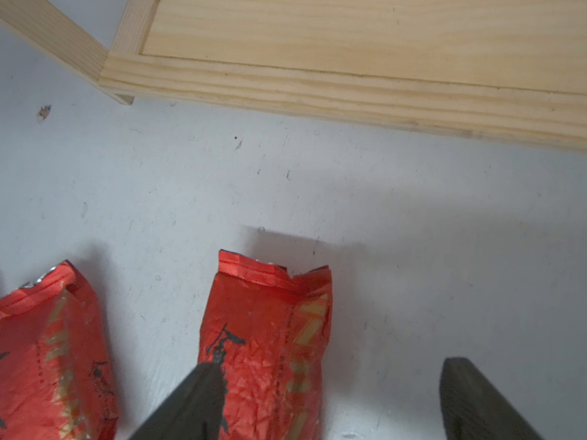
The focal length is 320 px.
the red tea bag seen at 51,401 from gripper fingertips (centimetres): 12
